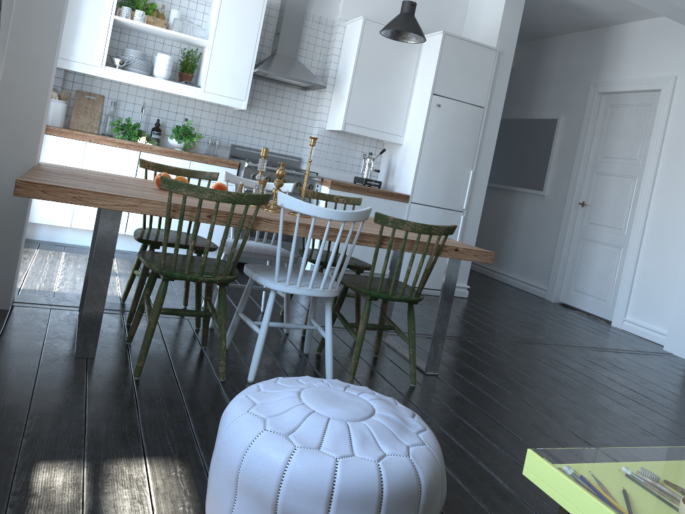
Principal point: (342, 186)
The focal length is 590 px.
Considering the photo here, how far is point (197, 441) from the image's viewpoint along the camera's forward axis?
77.7 inches

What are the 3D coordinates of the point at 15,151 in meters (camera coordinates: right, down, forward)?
(-1.56, -0.17, 2.81)

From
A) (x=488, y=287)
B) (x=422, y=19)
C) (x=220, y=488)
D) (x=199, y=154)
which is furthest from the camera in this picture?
(x=488, y=287)

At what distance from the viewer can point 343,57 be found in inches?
219

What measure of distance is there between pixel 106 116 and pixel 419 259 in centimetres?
299

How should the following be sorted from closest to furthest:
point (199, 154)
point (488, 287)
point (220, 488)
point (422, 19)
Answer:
point (220, 488)
point (199, 154)
point (422, 19)
point (488, 287)

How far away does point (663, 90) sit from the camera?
5.67 metres

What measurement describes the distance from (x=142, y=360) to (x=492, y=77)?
4196 mm

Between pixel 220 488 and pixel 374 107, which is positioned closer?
pixel 220 488

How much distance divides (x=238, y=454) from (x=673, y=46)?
5.87 meters

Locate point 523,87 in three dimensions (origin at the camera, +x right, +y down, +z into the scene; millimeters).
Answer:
(2337, -1283, 7608)

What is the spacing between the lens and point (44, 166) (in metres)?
2.93

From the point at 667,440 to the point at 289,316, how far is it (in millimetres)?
2019

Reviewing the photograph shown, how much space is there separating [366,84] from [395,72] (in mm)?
317

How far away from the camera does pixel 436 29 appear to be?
6014mm

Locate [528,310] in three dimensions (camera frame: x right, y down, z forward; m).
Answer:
(1.79, 1.20, 5.67)

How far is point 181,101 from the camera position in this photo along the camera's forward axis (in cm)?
525

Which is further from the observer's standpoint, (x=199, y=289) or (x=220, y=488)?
(x=199, y=289)

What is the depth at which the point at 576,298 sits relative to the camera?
6317 mm

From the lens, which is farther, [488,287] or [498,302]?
[488,287]

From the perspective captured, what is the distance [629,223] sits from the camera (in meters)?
5.87

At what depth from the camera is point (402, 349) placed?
3.48 metres

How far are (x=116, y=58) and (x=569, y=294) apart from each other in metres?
5.10
